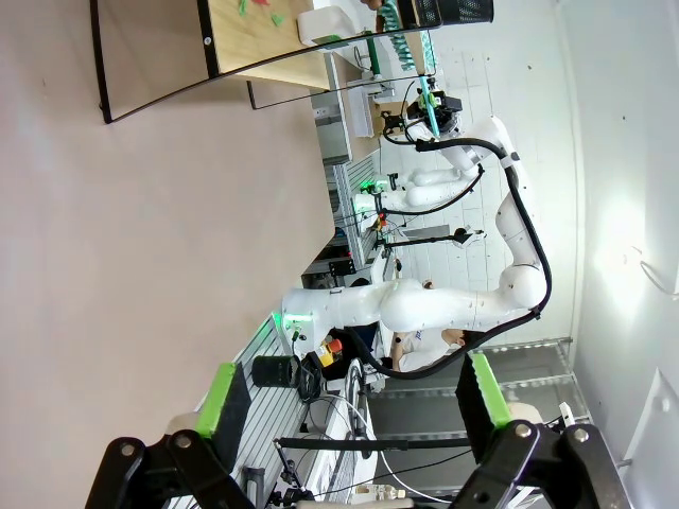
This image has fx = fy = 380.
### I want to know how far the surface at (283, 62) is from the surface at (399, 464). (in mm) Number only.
3080

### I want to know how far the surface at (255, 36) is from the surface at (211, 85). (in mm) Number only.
231

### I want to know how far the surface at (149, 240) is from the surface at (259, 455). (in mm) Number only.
665

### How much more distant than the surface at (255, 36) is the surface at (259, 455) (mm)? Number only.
480

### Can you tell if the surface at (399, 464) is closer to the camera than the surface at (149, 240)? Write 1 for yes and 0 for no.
0

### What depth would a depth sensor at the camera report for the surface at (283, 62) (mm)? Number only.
455

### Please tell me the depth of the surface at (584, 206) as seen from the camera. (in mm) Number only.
2938

